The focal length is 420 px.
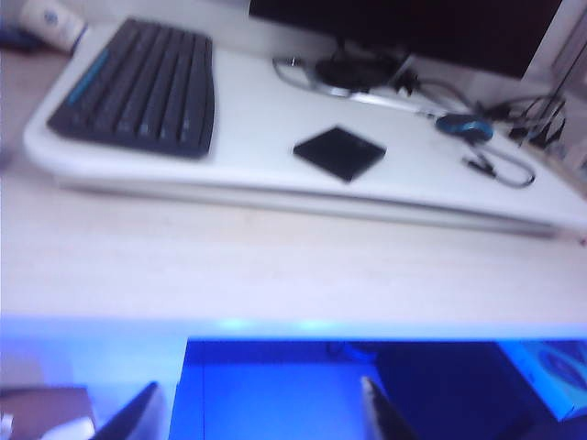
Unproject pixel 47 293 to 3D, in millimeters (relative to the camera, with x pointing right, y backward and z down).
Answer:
(-196, -322, 56)

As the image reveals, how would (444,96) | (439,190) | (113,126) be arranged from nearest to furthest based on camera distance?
(113,126) → (439,190) → (444,96)

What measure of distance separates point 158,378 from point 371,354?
31.64 inches

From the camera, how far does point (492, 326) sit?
1.436ft

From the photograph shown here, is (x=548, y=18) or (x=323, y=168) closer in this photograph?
(x=323, y=168)

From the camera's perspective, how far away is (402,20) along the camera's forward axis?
2.356ft

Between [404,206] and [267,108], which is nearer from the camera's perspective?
[404,206]

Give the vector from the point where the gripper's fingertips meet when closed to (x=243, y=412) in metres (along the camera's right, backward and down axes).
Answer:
(-0.136, -0.957, 0.443)

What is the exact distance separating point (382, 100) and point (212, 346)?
31.88 inches

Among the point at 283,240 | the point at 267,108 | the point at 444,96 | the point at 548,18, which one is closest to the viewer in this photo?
the point at 283,240

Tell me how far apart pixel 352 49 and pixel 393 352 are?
82.3 centimetres

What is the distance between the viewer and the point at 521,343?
2.698ft

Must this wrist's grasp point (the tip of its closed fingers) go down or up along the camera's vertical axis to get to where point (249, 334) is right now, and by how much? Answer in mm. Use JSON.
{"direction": "down", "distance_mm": 60}

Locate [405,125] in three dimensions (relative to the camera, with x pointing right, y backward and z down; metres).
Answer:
(0.174, -0.694, -0.160)

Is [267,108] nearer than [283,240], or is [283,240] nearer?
[283,240]

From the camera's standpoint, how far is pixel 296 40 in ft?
2.623

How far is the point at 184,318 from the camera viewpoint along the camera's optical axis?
33.9cm

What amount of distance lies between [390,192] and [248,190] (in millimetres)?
170

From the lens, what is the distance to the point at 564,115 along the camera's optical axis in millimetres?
888

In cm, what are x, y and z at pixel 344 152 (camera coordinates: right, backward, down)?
(5.3, -51.7, -8.5)

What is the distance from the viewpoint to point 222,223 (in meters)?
0.449

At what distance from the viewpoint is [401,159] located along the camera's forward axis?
1.877 feet

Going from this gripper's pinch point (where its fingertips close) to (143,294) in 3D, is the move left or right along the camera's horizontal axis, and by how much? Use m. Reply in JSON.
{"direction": "left", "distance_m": 0.122}

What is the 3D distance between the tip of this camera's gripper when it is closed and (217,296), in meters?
0.280

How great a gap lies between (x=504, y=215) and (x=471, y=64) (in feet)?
1.206

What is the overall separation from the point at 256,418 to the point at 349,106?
795mm

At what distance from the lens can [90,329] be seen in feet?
1.049
